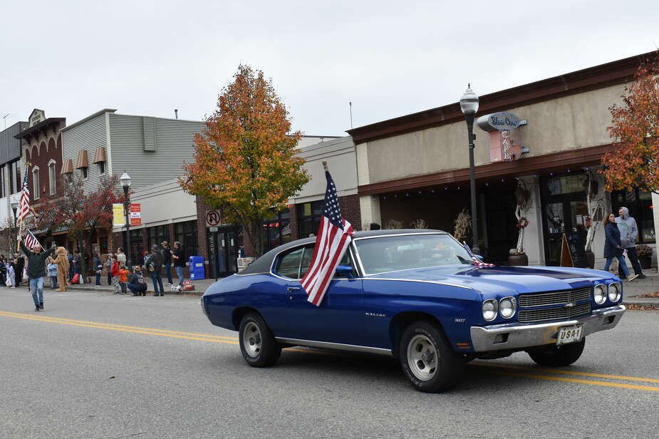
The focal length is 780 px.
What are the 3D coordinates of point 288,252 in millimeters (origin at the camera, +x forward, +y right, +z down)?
(9082, -481, 385)

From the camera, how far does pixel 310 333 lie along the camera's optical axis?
8.29m

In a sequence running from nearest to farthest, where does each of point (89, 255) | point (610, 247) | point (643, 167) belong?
point (643, 167), point (610, 247), point (89, 255)

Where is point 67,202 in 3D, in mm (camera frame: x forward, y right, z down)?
(40360, -13541, -905)

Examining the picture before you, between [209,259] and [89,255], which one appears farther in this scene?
[89,255]

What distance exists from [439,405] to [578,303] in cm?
157

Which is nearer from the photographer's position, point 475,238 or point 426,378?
point 426,378

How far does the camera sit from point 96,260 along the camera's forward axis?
131 ft

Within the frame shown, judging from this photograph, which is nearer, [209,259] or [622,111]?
[622,111]

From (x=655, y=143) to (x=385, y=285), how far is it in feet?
32.3

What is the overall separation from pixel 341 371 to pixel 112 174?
3866cm

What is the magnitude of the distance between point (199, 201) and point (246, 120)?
31.2 ft

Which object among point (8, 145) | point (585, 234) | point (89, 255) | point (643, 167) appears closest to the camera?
point (643, 167)

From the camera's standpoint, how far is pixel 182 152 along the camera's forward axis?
49.6 m

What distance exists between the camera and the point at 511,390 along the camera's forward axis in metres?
7.01

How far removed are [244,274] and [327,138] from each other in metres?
39.4

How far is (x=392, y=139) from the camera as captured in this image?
2643 cm

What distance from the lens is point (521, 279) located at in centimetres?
694

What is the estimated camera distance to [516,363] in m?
8.32

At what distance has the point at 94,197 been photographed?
131 ft

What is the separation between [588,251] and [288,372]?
555 inches

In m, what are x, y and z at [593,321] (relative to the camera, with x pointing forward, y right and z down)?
(7.05, 2.39, 0.93)

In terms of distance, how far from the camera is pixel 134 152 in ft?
152
